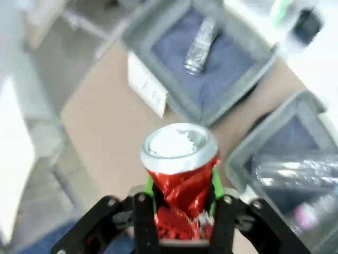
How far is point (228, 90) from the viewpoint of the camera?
0.395 m

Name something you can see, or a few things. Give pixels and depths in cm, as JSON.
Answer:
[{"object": "red can", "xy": [181, 175], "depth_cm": 10.8}]

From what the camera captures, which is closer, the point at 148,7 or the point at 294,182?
the point at 294,182

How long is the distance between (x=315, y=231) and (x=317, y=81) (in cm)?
40.6

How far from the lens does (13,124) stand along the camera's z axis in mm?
772

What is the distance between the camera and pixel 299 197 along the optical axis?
1.098ft

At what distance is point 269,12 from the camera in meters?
0.436

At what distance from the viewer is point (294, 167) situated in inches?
13.04

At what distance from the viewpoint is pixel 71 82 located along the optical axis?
1778 millimetres

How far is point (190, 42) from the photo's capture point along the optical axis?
0.432 metres

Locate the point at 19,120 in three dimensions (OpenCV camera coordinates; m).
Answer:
(-0.745, -0.047, 0.745)

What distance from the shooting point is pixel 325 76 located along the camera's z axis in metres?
0.423

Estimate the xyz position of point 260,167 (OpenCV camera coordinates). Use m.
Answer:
(0.183, 0.076, 0.350)

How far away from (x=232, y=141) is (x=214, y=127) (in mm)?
53

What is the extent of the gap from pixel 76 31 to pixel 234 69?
2.037 metres

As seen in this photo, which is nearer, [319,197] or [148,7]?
[319,197]

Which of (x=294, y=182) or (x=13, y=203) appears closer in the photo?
(x=294, y=182)

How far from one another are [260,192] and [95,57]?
1.789 m
